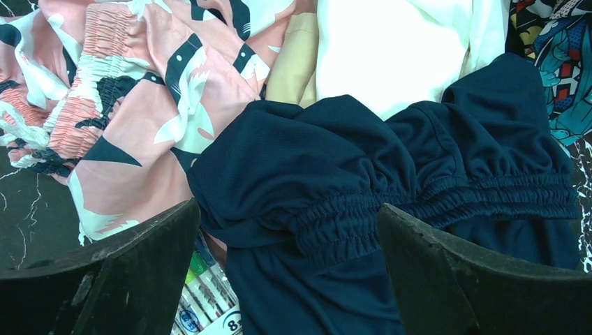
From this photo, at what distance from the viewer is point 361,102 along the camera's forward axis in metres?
0.248

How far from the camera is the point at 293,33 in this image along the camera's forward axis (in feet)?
1.020

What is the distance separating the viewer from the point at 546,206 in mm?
267

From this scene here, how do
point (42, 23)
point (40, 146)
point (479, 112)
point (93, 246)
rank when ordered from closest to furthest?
point (93, 246)
point (40, 146)
point (42, 23)
point (479, 112)

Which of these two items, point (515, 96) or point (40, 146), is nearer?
point (40, 146)

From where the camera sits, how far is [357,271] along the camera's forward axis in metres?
0.258

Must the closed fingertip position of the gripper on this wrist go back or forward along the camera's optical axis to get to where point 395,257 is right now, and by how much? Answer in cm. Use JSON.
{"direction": "back", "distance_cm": 2.7}

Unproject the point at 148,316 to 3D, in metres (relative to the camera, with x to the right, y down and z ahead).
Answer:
(-0.046, 0.048, 0.097)

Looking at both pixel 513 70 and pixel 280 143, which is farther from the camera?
pixel 513 70

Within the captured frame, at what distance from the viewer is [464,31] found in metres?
0.309

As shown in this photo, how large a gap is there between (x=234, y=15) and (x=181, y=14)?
0.061 metres

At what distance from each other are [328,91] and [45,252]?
11.24 inches

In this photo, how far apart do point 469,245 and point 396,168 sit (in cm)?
15.4

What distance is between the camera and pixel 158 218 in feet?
0.377

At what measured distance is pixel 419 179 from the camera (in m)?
0.253

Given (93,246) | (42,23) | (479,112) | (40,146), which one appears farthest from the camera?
(479,112)

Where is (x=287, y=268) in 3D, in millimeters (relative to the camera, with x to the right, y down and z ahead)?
(-2, 83, 255)

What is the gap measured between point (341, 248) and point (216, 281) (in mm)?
144

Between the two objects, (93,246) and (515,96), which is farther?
(515,96)

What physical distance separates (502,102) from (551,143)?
0.056 metres

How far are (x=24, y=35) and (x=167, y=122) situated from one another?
12.4 cm

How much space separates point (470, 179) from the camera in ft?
0.870

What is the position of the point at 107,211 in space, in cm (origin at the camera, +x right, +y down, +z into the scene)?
(-14.5, 3.3, 23.7)

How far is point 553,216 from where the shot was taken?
0.264 metres

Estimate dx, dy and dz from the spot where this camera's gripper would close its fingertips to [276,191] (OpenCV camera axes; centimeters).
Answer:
(-0.7, -0.3, 5.6)

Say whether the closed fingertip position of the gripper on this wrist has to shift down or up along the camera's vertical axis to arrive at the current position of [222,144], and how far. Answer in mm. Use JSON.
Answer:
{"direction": "up", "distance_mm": 37}

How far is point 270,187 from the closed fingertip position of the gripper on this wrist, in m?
0.055
